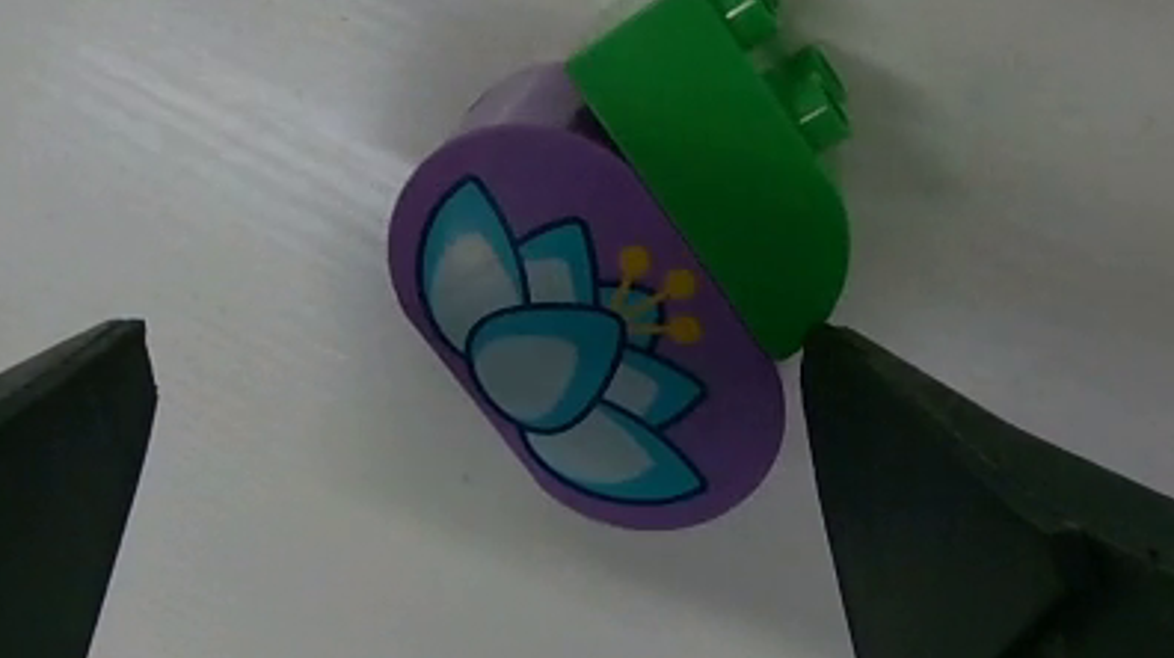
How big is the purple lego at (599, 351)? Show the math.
Physical span ~ 6.2 cm
Endpoints: (449, 142), (715, 513)
Span in pixels = sqrt((715 - 449)**2 + (513 - 142)**2) = 457 px
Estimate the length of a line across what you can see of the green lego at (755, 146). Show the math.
Physical span ~ 4.1 cm
Endpoints: (652, 3), (846, 273)
Span in pixels = sqrt((846 - 652)**2 + (273 - 3)**2) = 332 px
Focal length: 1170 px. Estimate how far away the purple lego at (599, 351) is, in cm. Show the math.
Depth = focal length * physical span / span in pixels = 1170 * 6.2 / 457 = 15.9 cm
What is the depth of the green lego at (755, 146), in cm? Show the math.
Depth = focal length * physical span / span in pixels = 1170 * 4.1 / 332 = 14.4 cm
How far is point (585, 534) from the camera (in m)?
0.201
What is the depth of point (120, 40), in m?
0.188
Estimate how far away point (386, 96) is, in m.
0.181
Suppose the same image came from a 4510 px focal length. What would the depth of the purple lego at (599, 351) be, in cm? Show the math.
Depth = focal length * physical span / span in pixels = 4510 * 6.2 / 457 = 61.2 cm
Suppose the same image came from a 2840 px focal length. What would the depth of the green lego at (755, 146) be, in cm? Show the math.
Depth = focal length * physical span / span in pixels = 2840 * 4.1 / 332 = 35.1 cm
